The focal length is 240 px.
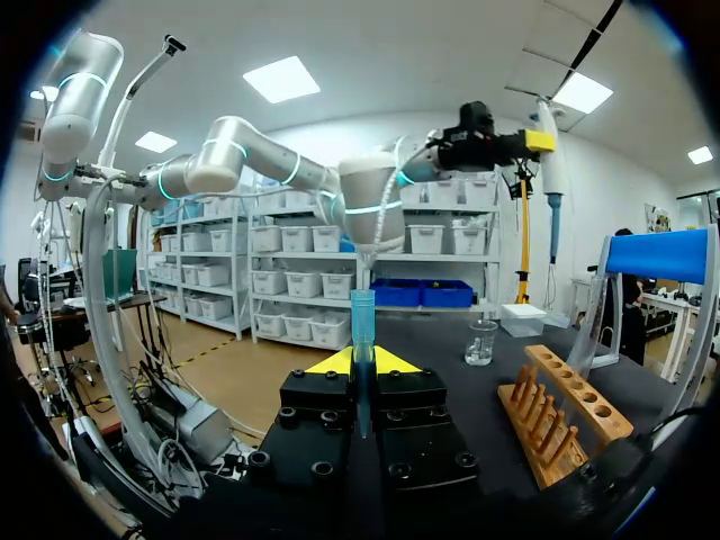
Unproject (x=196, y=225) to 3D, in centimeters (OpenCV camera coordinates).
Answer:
(-251.5, -56.0, 286.6)

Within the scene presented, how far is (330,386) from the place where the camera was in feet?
0.272

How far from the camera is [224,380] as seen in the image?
1.431 meters

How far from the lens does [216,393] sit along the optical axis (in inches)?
49.13

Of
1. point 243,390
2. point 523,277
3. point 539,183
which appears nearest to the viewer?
point 243,390

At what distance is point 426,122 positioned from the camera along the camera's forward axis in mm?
2299

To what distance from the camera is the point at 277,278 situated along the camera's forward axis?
87.14 inches

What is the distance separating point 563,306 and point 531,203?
127.0cm

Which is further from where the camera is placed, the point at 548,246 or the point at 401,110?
the point at 401,110

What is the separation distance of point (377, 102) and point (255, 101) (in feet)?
4.523

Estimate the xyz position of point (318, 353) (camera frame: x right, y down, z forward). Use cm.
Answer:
(-43.6, 86.0, 211.1)

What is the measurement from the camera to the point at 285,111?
2.319 m

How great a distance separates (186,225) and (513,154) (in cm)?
373.9

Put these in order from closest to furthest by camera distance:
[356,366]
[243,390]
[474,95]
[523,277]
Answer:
[356,366] < [243,390] < [523,277] < [474,95]

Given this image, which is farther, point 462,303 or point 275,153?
point 462,303

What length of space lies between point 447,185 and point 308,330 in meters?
1.770

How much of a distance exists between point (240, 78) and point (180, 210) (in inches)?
76.63

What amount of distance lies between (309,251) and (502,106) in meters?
2.635

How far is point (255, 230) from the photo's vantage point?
82.27 inches

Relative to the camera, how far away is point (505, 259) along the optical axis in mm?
2179

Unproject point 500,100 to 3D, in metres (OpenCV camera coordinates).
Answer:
(1.451, -1.744, 1.794)

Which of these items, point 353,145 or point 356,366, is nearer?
point 356,366

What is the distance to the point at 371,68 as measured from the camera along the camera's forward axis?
1625 mm
